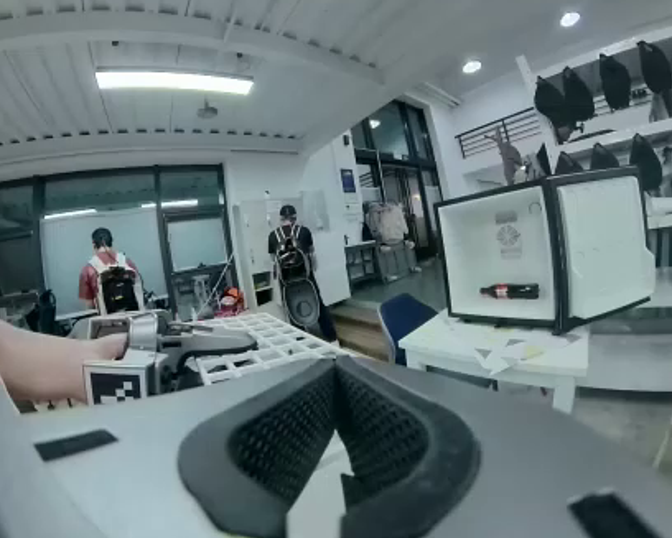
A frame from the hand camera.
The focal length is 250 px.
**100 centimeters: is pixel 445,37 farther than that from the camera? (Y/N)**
Y

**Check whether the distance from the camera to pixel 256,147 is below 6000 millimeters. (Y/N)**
Y

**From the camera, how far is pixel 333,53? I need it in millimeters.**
1728 millimeters

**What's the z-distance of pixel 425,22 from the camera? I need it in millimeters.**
1381 millimeters

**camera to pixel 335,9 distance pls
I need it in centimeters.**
124.0 centimeters

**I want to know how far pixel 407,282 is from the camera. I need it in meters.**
4.221 meters

